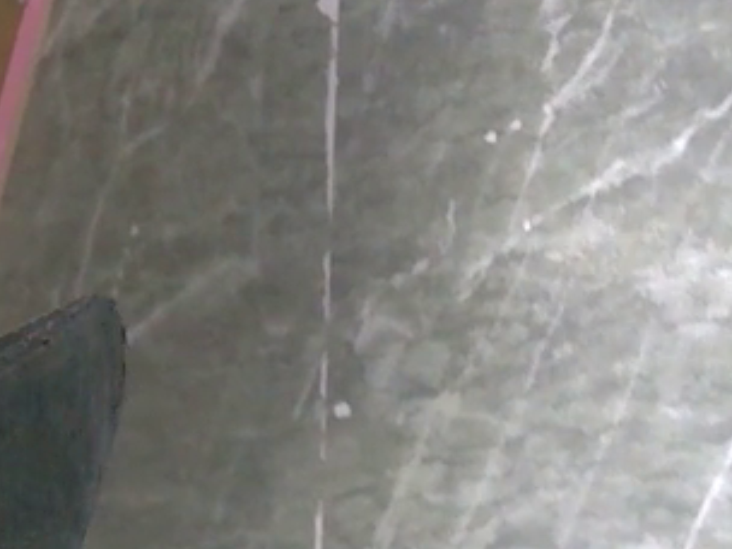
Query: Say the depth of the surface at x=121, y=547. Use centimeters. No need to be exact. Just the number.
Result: 48
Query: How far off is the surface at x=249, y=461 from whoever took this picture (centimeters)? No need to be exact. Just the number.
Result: 44
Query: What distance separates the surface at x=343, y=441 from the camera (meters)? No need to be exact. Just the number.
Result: 0.42
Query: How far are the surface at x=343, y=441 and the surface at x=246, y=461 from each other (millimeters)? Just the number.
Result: 48
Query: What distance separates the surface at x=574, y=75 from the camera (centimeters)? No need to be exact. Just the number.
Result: 36
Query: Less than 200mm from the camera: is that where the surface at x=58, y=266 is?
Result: no
